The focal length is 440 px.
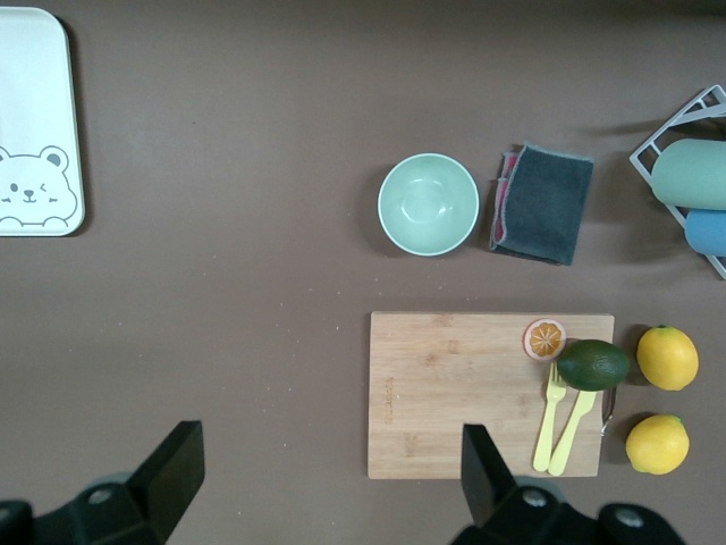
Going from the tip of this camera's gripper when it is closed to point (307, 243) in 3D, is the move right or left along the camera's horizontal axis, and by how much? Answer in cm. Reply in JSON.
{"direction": "left", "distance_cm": 6.5}

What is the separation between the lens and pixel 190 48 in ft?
1.757

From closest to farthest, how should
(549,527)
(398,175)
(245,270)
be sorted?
(549,527), (398,175), (245,270)

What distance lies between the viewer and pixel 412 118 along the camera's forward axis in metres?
0.555

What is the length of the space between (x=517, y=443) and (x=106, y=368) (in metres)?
0.575

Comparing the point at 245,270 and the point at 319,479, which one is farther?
the point at 319,479

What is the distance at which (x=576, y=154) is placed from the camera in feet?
1.858

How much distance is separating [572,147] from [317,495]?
591 millimetres

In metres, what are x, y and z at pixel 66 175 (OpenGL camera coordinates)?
(-0.378, 0.125, -0.548)

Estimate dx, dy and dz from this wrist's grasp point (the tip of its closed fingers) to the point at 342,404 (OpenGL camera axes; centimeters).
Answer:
(-2.2, -12.0, -44.3)

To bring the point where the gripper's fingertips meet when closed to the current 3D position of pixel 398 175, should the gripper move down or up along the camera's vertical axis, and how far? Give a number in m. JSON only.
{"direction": "up", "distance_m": 0.179}

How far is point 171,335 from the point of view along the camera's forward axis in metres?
0.586

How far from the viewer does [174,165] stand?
0.555 m

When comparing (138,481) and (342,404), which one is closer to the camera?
(138,481)

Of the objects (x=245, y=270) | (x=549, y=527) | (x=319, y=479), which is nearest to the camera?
(x=549, y=527)

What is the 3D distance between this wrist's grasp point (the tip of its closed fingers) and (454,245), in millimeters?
392

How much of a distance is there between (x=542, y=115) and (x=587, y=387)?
0.349m

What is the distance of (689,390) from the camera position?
617mm

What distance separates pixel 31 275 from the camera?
22.45 inches

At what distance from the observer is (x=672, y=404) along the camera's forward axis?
620 millimetres

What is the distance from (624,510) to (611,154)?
0.577 meters

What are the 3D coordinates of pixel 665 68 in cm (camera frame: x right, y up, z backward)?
(38.1, 26.2, -55.4)

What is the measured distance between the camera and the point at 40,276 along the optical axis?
0.571 meters

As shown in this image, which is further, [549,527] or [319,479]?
[319,479]

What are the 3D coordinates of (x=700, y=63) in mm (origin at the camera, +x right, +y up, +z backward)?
(425, 269, -554)

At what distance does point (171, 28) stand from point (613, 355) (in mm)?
672

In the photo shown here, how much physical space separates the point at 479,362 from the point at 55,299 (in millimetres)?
571
